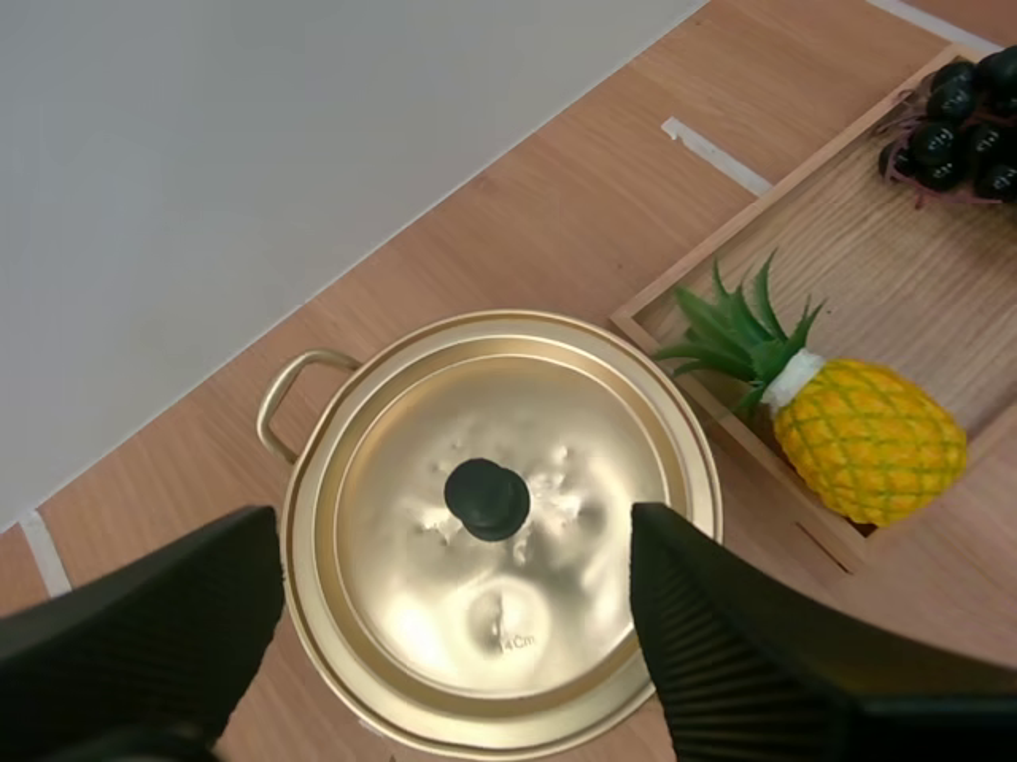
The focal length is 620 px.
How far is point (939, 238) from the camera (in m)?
0.320
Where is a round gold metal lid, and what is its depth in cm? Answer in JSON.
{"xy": [479, 646], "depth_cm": 22.3}
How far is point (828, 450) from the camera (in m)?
0.240
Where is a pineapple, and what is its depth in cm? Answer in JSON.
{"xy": [870, 443], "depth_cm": 23.2}
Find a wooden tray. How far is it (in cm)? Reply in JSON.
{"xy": [916, 284], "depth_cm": 31.3}
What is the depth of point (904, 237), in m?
0.324
